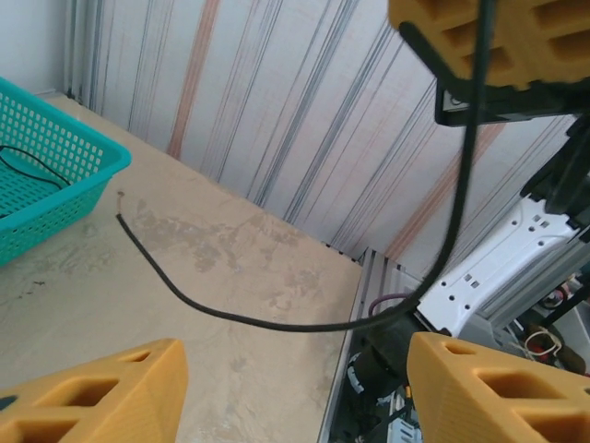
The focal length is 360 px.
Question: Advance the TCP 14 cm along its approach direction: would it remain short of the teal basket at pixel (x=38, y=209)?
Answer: Yes

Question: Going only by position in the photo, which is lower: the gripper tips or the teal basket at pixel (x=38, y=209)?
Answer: The gripper tips

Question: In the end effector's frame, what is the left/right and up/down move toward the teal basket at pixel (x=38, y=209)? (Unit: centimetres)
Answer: 26.4 left / 8.1 down

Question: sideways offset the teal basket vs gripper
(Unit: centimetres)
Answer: 26.4 left

